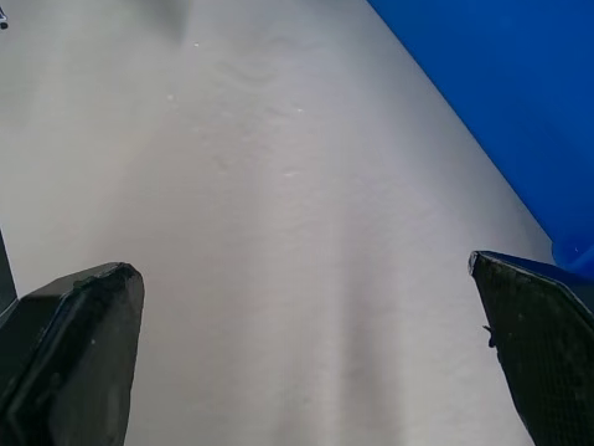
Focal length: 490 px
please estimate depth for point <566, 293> 6.8 centimetres or so.
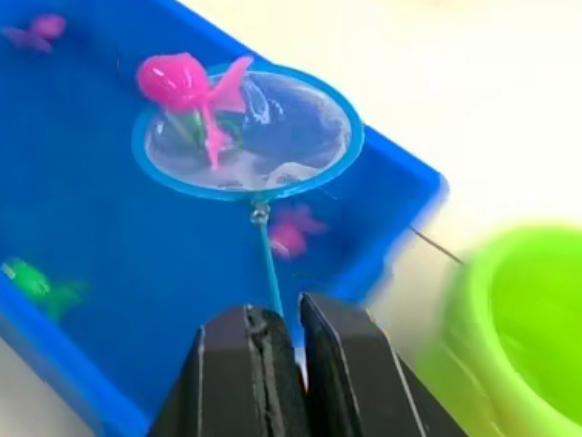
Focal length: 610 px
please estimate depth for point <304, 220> 32.2 centimetres or so.
